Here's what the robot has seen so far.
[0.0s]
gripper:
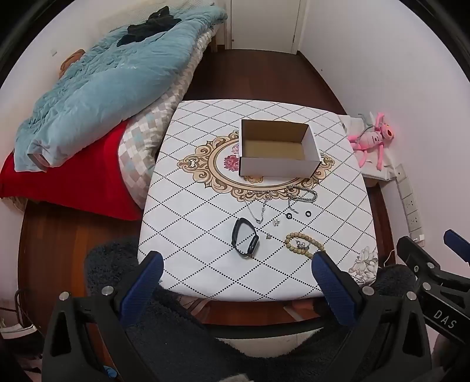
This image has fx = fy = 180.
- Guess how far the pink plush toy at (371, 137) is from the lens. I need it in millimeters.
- 723 mm.
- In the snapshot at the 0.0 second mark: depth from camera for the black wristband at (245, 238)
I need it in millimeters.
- 355 mm.
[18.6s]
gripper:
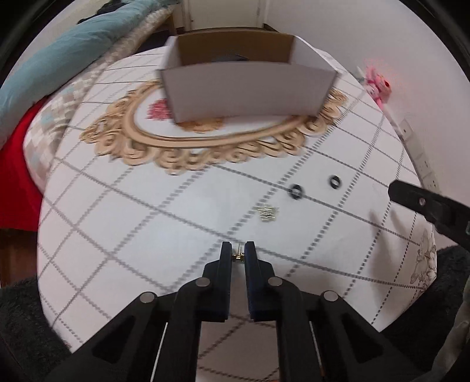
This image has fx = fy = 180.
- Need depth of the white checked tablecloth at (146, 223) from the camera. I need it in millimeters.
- 139 mm.
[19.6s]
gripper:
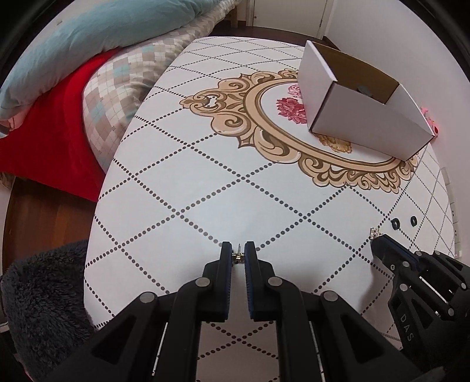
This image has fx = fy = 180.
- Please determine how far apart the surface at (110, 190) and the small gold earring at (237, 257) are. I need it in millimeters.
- 136 mm.
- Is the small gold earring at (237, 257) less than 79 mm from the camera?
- No.
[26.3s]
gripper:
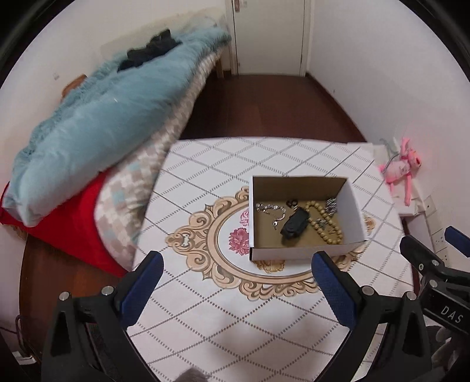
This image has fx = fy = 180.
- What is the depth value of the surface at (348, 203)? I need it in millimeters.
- 270 mm.
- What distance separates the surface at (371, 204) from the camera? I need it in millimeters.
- 318 mm.
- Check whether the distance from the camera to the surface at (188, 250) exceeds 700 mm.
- No.
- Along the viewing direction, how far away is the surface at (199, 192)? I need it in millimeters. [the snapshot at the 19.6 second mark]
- 149 mm.
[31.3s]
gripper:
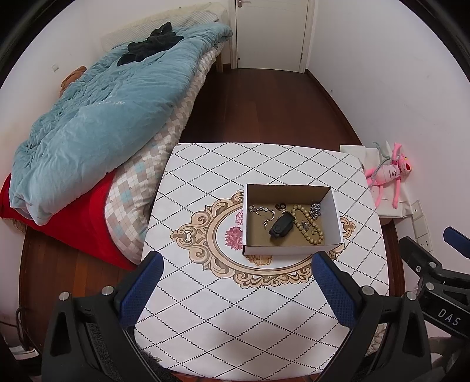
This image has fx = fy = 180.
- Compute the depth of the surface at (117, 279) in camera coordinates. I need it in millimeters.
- 708 mm.
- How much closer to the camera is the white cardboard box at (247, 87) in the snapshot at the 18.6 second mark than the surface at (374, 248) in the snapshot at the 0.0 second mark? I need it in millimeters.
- 192 mm.
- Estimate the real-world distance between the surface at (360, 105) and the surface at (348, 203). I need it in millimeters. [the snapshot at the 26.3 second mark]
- 1186 mm.
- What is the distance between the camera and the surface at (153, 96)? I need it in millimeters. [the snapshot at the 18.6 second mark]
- 199 mm.
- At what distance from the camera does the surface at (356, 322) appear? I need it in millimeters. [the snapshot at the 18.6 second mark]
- 47 mm.
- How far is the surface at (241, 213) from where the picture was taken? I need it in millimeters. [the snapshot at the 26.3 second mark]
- 329 mm.
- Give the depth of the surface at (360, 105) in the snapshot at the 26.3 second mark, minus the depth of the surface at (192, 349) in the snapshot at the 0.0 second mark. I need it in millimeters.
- 731 mm.
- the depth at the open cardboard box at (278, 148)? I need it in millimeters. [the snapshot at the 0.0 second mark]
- 447 mm.
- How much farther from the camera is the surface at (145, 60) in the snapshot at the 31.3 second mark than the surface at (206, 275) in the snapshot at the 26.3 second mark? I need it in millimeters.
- 527 mm.
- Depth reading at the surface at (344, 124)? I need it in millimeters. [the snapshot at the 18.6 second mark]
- 195 mm.
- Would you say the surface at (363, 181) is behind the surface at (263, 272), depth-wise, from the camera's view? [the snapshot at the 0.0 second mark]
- Yes.
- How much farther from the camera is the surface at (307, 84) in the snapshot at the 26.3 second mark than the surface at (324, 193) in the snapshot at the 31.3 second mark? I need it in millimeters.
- 1315 mm.
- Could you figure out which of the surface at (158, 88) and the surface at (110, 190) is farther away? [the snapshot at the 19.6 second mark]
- The surface at (158, 88).
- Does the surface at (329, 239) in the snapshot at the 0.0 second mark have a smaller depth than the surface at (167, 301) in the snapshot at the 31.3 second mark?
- No.
